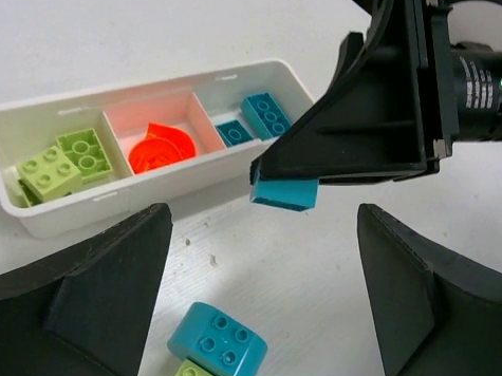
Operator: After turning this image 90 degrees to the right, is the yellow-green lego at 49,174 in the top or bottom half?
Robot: Top.
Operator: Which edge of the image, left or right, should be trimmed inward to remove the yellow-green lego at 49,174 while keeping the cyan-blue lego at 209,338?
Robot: Left.
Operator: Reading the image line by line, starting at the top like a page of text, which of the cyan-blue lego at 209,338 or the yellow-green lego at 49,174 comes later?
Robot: The cyan-blue lego.
